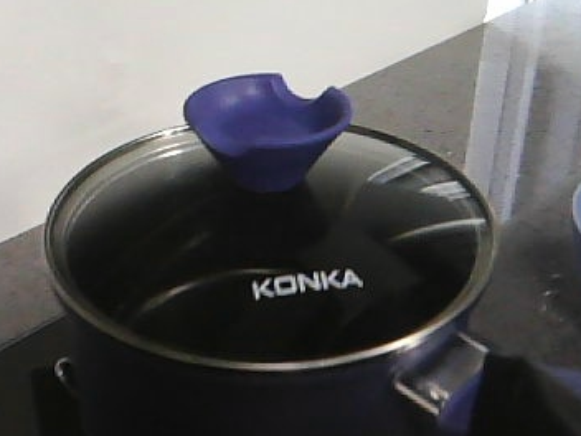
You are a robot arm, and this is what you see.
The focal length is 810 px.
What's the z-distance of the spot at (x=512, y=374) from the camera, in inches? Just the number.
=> 4.2
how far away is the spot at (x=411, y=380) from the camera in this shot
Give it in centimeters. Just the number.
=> 26.1
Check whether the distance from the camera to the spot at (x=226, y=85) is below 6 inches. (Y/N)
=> N
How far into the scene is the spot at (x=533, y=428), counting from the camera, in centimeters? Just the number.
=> 9.8
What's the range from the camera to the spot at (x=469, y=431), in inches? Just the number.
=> 4.6
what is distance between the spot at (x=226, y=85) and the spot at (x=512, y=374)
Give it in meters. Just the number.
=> 0.211
